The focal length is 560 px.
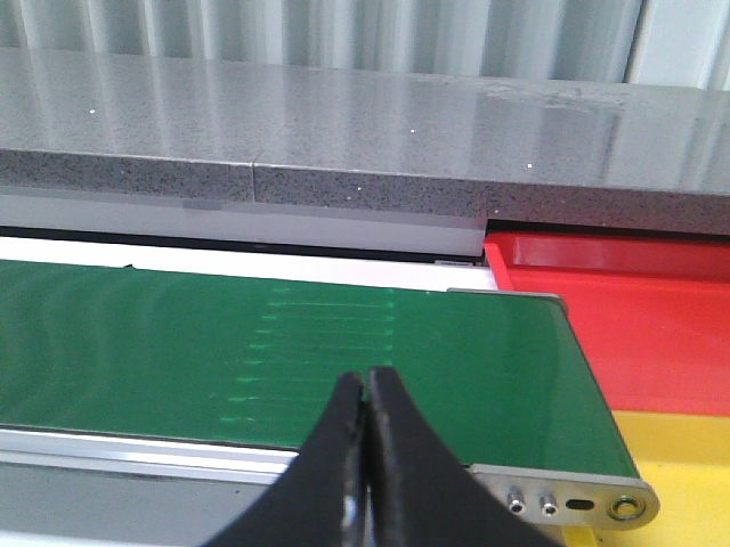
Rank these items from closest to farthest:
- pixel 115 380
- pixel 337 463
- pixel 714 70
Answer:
pixel 337 463, pixel 115 380, pixel 714 70

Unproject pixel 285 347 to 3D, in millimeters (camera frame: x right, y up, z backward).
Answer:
(-42, -48, -313)

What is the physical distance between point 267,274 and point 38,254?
0.749 feet

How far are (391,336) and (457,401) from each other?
0.061 m

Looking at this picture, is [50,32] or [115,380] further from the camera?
[50,32]

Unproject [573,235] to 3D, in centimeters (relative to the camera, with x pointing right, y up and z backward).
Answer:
(20.0, 2.4, -53.4)

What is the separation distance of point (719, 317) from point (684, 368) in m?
0.100

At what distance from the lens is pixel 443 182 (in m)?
0.509

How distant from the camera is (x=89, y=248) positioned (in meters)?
0.566

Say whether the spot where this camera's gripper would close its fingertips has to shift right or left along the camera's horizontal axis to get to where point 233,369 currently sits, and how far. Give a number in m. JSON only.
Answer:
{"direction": "left", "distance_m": 0.070}

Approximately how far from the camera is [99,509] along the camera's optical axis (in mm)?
273

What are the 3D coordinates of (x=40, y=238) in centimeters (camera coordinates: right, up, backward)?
(-33.2, 2.2, -58.7)

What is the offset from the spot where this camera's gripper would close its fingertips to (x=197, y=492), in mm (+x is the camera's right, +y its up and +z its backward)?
(-79, -76, -145)

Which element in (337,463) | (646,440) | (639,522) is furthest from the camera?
(646,440)

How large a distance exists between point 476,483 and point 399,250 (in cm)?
49.8

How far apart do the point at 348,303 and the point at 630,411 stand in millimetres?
178

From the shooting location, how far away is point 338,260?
0.560m

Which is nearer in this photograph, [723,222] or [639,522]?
[639,522]

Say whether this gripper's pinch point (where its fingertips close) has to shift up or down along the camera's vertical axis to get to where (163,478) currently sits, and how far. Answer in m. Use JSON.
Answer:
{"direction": "down", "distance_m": 0.068}

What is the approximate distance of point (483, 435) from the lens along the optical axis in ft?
0.852

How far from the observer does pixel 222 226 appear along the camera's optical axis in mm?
569

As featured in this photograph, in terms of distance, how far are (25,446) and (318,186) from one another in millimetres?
325

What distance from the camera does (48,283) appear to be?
0.363m

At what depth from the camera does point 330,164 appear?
0.525m

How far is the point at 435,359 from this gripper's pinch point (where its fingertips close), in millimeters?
197

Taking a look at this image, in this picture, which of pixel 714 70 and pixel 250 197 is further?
pixel 714 70

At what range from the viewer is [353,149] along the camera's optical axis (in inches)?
22.33
